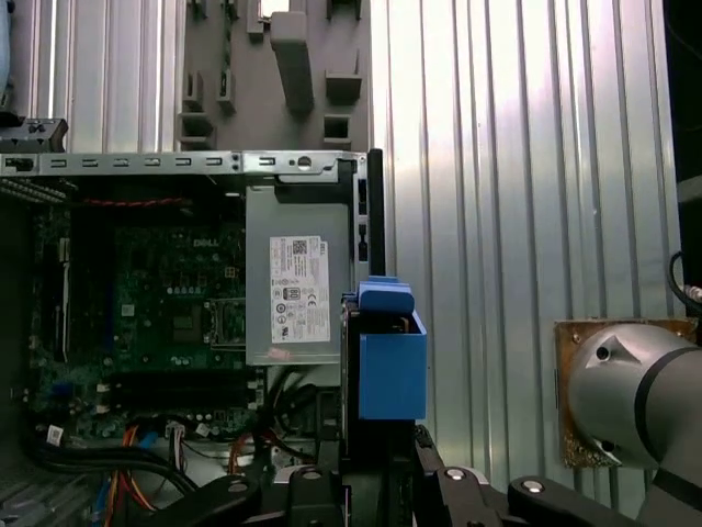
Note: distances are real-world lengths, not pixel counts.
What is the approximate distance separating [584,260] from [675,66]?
130.8cm

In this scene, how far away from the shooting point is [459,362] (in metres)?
0.48

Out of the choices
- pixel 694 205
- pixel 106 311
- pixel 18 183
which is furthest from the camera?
pixel 694 205

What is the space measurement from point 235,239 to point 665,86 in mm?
531

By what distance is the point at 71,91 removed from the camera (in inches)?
19.02

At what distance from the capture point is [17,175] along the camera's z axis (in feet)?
1.00

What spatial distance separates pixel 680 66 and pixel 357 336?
5.670 ft

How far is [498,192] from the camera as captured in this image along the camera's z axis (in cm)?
49.1

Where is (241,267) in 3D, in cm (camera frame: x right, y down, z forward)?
(-11.5, -0.1, 45.5)

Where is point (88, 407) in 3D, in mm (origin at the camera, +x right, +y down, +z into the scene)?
(-267, 141, 436)

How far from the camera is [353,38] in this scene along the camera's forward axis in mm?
492

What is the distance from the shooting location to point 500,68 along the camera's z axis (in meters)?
0.50

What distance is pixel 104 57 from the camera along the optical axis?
48.7 cm

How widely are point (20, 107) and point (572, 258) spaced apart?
2.103 feet

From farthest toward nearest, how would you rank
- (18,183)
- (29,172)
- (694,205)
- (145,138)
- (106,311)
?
(694,205)
(145,138)
(106,311)
(18,183)
(29,172)

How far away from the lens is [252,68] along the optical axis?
19.07 inches

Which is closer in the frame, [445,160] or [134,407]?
[134,407]

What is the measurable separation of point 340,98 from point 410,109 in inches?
3.20

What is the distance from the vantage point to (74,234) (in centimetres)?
38.7

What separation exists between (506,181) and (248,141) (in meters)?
0.29

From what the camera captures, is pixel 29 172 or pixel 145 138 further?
pixel 145 138

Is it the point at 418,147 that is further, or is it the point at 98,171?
the point at 418,147

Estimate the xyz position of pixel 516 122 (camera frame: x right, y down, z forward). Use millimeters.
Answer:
(190, -168, 498)
